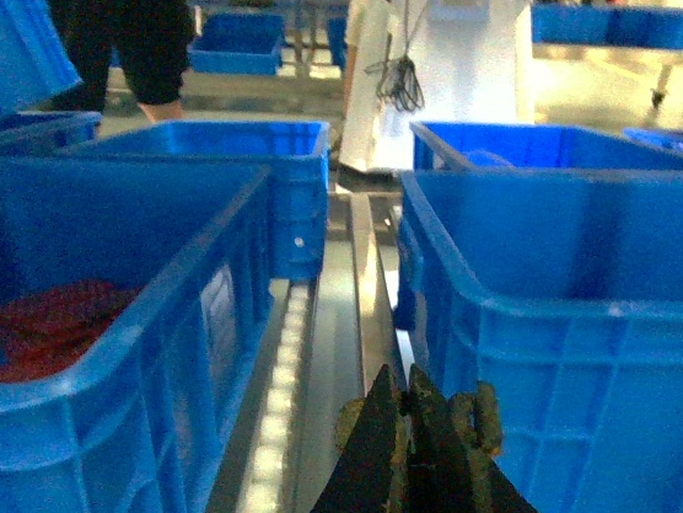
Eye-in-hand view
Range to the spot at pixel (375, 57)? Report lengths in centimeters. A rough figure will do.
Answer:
131 cm
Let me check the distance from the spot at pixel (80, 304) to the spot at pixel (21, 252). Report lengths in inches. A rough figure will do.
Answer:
6 in
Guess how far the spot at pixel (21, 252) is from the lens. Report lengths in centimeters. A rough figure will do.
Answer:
62 cm
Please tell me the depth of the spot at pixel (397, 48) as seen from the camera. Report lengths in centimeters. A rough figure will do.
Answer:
125 cm
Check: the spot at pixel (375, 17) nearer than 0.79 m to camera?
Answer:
no
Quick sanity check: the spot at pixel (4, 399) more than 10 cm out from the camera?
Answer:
yes
